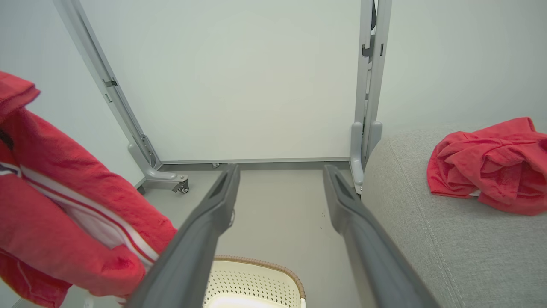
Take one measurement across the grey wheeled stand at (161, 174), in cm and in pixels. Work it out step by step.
Actual span ≈ 29.8 cm
Endpoints: (133, 157), (188, 190)
Apparent span = sqrt((188 - 133)^2 + (190 - 157)^2) = 64 px
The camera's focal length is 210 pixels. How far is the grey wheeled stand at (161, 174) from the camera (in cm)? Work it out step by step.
Distance = focal length * actual span / apparent span = 210 * 29.8 / 64 = 97.8 cm
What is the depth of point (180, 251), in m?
0.07
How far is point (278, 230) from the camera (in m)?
0.77
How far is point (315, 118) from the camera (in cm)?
84.3
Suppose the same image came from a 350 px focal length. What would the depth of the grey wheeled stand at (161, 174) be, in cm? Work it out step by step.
Distance = focal length * actual span / apparent span = 350 * 29.8 / 64 = 163.0 cm
